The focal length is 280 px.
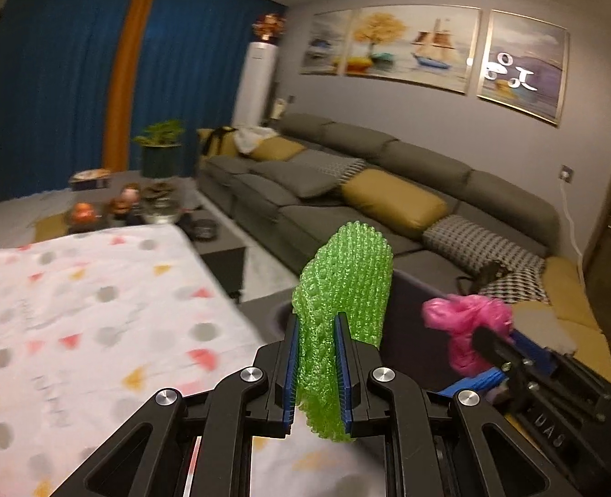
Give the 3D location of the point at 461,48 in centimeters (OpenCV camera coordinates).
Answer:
(109.4, -145.1, 137.2)

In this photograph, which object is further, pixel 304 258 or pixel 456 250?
pixel 304 258

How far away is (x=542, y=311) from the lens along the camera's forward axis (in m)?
0.47

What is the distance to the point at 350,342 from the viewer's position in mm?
93

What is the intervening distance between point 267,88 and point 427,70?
6.111 ft

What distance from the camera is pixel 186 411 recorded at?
6.3cm

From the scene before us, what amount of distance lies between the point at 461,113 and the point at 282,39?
8.129 feet

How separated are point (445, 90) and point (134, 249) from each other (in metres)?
2.07

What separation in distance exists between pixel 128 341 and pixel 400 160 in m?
1.87

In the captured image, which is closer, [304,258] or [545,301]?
[545,301]

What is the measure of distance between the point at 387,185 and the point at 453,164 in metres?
0.47

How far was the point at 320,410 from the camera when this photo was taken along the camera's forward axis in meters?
0.10

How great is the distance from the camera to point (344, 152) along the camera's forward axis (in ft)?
6.97

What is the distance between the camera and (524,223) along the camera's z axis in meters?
1.22

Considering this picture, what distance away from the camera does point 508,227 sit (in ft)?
4.28

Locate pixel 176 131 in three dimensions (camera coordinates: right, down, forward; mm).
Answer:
(-621, -561, 1147)

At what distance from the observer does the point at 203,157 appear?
237.7cm

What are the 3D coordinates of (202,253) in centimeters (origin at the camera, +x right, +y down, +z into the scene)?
(-34.9, 1.6, 89.6)

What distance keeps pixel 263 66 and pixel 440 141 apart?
2127mm

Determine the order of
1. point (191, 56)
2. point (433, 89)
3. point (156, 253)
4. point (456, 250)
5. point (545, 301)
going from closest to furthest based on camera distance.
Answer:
point (156, 253), point (545, 301), point (456, 250), point (433, 89), point (191, 56)

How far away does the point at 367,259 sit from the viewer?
5.83 inches

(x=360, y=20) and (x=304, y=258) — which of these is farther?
(x=360, y=20)

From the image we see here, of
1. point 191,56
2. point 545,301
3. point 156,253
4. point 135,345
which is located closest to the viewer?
point 135,345
